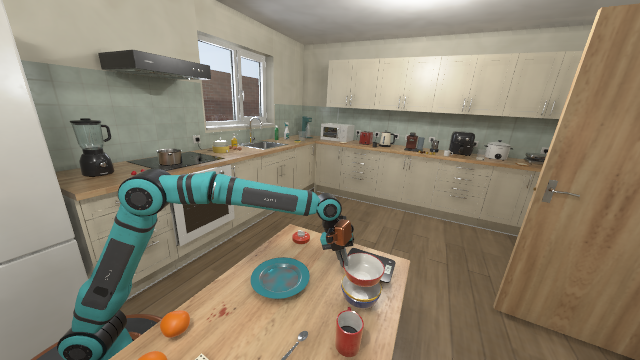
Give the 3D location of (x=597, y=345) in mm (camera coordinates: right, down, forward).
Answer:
(1863, 1111, 1545)

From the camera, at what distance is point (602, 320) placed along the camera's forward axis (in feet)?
4.925

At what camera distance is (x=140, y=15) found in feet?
6.230

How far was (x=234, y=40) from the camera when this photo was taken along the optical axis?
9.056 ft

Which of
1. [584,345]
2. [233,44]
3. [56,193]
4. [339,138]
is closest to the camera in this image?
[56,193]

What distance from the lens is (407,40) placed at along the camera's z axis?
337.0cm

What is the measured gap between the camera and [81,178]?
1522 millimetres

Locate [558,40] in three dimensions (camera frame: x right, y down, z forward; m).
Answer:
(2.803, -1.640, 2.705)

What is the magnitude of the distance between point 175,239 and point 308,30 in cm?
313.1

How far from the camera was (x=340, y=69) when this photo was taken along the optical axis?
3584 mm

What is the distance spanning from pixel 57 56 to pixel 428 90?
3.625 m

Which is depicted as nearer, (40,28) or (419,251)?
(40,28)

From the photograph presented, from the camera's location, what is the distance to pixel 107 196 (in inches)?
56.81

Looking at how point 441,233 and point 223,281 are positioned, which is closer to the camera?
point 223,281

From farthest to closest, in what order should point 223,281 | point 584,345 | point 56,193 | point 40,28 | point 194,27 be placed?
point 194,27 > point 584,345 > point 40,28 > point 56,193 > point 223,281

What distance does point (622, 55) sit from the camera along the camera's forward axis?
3.936 ft

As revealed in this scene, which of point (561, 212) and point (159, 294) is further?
point (159, 294)

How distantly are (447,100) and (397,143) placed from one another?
95.4 cm

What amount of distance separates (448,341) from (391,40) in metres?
3.719

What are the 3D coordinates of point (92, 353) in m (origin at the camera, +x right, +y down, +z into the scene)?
(-0.747, 0.570, 0.756)

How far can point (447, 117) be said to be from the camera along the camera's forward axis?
3.388 m

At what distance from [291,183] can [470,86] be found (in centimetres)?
268.8

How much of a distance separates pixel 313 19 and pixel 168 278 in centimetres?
319.4
